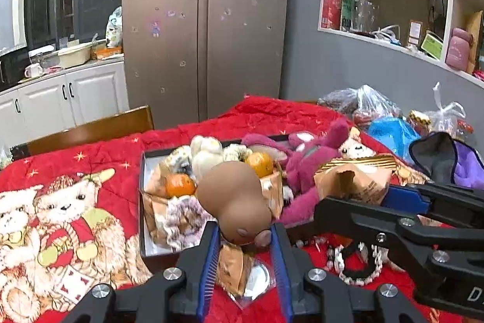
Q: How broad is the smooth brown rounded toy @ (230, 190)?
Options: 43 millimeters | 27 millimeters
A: 27 millimeters
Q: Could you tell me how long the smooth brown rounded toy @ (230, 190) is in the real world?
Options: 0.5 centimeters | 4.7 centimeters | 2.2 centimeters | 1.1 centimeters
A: 4.7 centimeters
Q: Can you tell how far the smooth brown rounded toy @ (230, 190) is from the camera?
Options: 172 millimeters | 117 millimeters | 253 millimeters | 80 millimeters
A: 117 millimeters
